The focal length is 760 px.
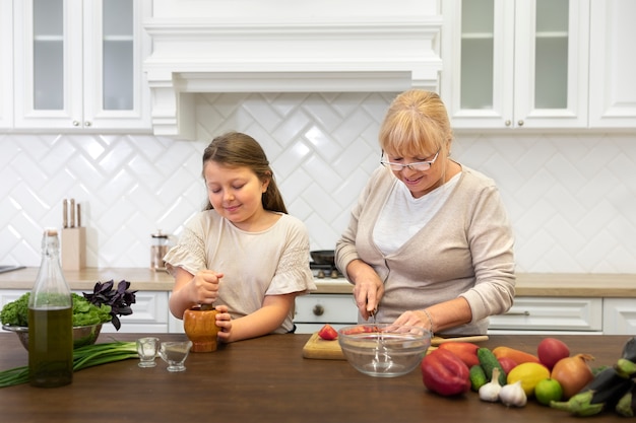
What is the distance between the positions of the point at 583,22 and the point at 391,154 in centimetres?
183

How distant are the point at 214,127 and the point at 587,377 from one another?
2.64m

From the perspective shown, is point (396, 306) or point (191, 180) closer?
point (396, 306)

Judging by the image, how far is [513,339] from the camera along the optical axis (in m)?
1.90

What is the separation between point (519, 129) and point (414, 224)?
1.49 m

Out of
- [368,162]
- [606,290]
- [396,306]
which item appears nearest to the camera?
[396,306]

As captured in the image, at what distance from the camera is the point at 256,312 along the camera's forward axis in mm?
1958

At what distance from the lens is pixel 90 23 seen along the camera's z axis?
341 centimetres

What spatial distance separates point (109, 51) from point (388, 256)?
1974 millimetres

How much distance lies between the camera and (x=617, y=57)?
3281mm

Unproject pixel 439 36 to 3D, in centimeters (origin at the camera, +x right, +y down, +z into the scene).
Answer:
(53, -77, 331)

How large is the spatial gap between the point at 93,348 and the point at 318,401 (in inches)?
22.7

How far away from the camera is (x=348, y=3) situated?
3213 mm

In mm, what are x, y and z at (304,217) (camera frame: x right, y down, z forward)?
(-67, 30, 3695)

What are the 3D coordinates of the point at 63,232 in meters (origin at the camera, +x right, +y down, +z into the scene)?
(-1.20, 0.10, 3.59)

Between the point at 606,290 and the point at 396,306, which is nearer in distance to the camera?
the point at 396,306

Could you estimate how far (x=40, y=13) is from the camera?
11.3ft

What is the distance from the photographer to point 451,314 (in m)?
1.84

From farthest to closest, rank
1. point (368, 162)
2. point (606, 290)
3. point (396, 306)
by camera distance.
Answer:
point (368, 162) → point (606, 290) → point (396, 306)

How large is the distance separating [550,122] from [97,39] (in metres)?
2.04

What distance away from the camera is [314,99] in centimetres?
368

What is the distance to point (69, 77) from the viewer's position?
342 cm
